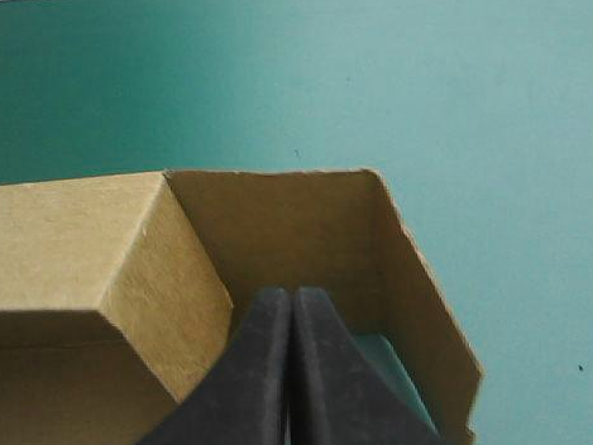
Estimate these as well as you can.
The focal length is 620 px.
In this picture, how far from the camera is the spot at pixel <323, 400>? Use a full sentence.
The camera sees the spot at pixel <323, 400> at a depth of 0.083 meters.
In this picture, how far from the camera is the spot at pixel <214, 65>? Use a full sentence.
The camera sees the spot at pixel <214, 65> at a depth of 0.583 meters.
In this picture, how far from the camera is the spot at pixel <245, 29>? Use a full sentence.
The camera sees the spot at pixel <245, 29> at a depth of 0.603 meters.
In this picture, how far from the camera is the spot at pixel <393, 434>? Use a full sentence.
The camera sees the spot at pixel <393, 434> at a depth of 0.076 meters.
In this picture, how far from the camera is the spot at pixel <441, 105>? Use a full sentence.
The camera sees the spot at pixel <441, 105> at a depth of 0.533 meters.
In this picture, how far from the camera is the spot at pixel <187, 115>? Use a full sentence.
The camera sees the spot at pixel <187, 115> at a depth of 0.556 meters.
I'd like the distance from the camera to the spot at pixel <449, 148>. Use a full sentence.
The estimated depth of the spot at pixel <449, 148> from the camera is 0.511 meters.
